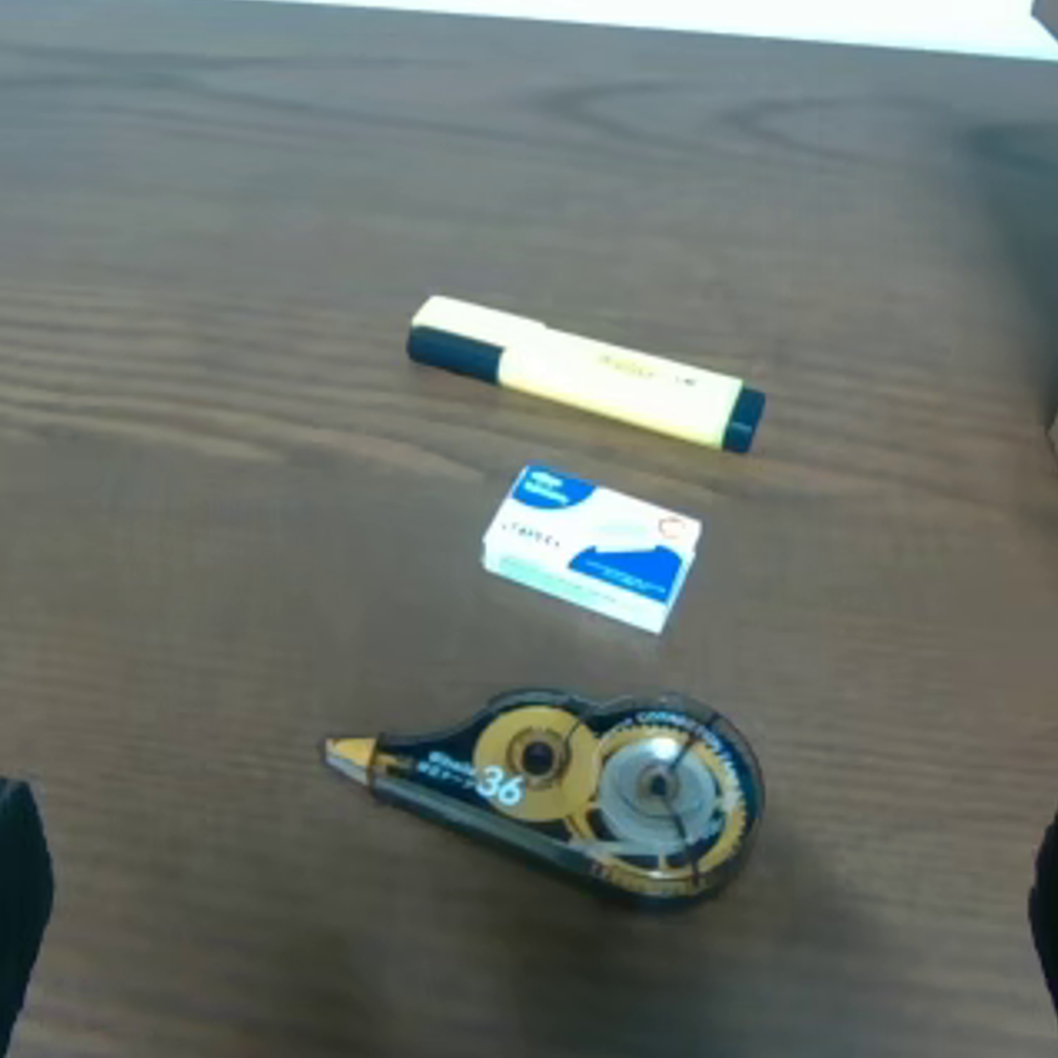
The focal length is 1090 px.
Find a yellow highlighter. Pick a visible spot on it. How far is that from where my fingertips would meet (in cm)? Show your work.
Where the fingertips would meet: at (523, 844), depth ≈ 9.5 cm
Yellow highlighter: at (470, 341), depth ≈ 35.0 cm
Forward = object depth − fingertip depth = 35.0 − 9.5 = 25.5 cm
Right of the fingertips ≈ -2.0 cm
Down from the fingertips ≈ -7.3 cm
Distance = √(forward² + right² + down²) = √(25.5² + (-2.0)² + (-7.3)²) = 26.6 cm
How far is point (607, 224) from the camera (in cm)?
43.3
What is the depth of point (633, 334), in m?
0.38
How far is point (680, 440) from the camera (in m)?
0.34
